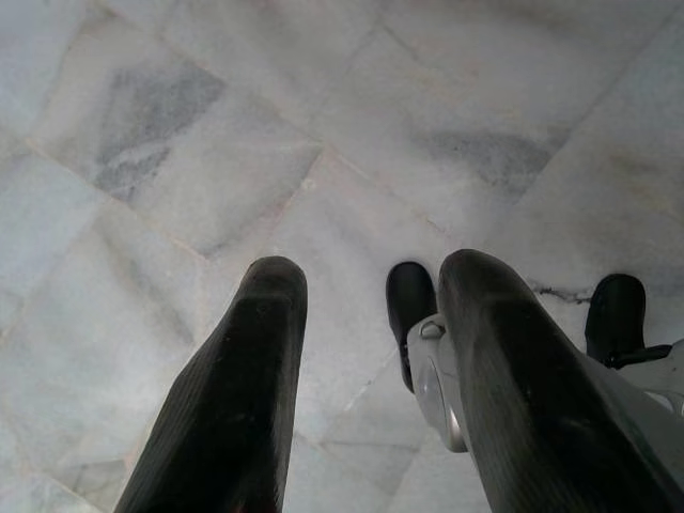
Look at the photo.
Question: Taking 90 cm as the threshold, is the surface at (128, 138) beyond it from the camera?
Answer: nope

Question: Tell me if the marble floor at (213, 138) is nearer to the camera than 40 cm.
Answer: nope

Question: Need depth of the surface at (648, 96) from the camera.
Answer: about 60.3 cm

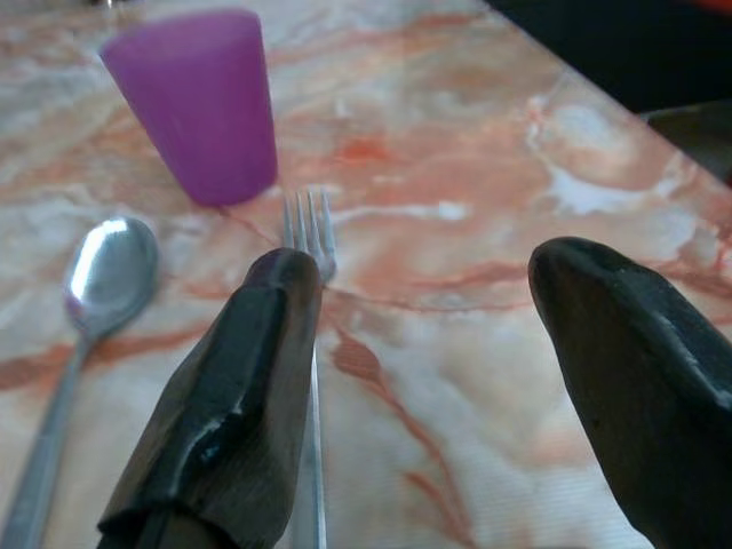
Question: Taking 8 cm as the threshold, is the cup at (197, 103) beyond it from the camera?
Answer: yep

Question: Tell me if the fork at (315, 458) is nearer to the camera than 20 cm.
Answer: yep

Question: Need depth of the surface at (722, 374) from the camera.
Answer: about 5.6 cm

